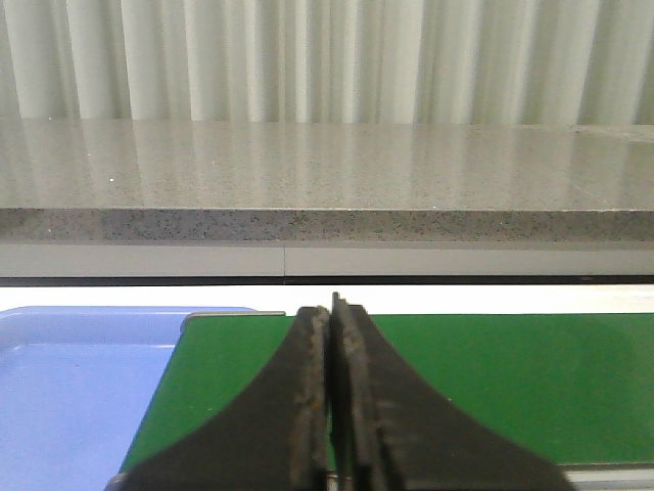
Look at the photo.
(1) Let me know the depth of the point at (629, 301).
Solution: Looks like 0.545 metres.
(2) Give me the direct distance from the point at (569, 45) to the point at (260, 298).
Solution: roughly 0.859 metres
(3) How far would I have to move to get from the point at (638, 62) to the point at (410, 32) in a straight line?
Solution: It comes to 0.477 metres.
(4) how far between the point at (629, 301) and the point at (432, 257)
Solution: About 0.212 metres apart.
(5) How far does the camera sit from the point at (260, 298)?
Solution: About 0.558 metres.
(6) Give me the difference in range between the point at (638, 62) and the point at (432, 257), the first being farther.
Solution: Looks like 0.454 metres.
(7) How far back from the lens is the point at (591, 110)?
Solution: Roughly 1.090 metres from the viewpoint.
